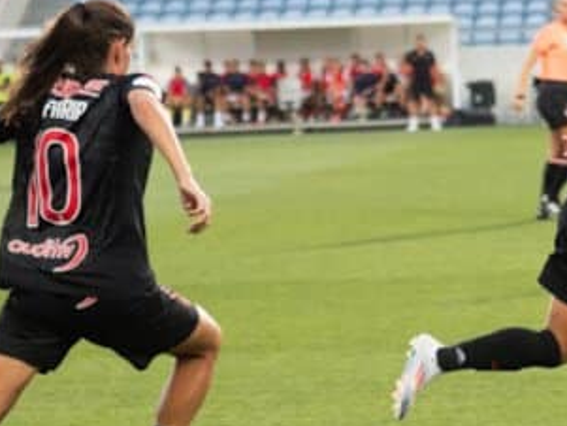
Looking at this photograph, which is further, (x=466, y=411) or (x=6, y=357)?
(x=466, y=411)

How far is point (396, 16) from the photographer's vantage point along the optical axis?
39834mm

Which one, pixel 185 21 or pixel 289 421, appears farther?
pixel 185 21

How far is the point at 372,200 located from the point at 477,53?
20109 mm

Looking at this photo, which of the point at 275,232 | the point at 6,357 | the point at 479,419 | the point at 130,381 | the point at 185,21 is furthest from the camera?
the point at 185,21

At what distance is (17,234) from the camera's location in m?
6.02

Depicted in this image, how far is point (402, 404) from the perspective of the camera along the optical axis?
23.9 feet

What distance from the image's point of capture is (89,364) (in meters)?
10.6

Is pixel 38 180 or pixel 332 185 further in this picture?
pixel 332 185

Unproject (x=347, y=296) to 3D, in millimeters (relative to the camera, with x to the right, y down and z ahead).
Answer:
(439, 574, 12803)

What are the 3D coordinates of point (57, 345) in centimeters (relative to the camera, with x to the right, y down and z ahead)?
(-72, 43, 604)

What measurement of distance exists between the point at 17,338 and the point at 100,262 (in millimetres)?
364

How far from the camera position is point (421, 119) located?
38.3 m

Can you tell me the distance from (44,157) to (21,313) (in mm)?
503

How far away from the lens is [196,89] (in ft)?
133

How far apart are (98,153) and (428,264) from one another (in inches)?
340

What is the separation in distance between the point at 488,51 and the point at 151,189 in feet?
59.1

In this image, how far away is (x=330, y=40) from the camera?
41.1m

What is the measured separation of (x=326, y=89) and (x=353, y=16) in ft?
6.48

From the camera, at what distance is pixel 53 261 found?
5.93 m

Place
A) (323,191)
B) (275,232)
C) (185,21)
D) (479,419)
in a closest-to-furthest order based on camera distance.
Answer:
(479,419)
(275,232)
(323,191)
(185,21)

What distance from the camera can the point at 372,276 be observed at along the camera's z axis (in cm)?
1386

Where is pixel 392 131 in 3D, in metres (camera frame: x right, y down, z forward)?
(2.18, -1.63, 37.20)
